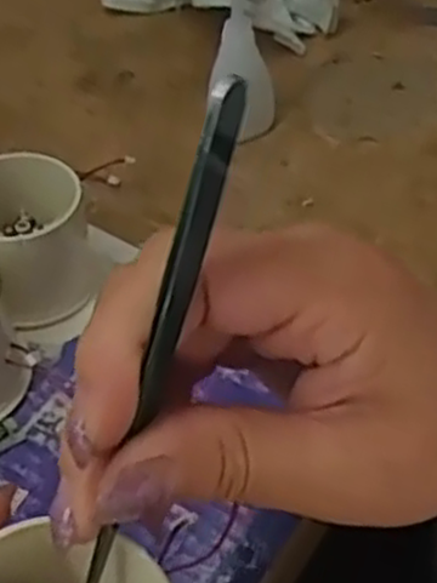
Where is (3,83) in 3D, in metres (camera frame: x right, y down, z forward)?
(-0.117, -0.114, 0.475)

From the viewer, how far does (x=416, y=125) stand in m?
0.45

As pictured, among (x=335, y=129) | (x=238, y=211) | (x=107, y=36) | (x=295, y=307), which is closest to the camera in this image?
(x=295, y=307)

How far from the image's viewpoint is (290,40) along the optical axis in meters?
0.49

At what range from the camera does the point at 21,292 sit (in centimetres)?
34.9

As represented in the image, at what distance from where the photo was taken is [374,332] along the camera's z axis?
7.09 inches

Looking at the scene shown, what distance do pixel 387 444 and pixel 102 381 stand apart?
0.06 metres

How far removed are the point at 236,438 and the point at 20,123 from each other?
0.32m

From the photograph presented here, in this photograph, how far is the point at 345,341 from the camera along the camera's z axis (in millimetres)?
180

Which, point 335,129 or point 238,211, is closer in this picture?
point 238,211

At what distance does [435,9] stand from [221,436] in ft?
1.39

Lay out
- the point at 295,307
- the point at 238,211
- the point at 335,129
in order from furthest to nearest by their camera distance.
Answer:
the point at 335,129, the point at 238,211, the point at 295,307

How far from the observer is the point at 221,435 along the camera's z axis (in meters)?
0.18

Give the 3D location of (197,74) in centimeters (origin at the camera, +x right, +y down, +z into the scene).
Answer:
(-1.2, -12.2, 48.1)

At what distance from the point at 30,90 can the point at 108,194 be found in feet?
0.31

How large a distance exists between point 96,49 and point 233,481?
36.5 centimetres

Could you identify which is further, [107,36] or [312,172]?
[107,36]

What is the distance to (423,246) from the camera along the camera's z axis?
1.290 ft

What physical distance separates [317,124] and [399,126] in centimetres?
4.5

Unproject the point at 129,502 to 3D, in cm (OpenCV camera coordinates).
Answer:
(-1.7, 4.0, 16.8)

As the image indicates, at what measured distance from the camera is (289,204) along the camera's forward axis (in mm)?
413

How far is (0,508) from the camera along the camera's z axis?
0.19 m

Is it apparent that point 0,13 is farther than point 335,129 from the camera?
Yes
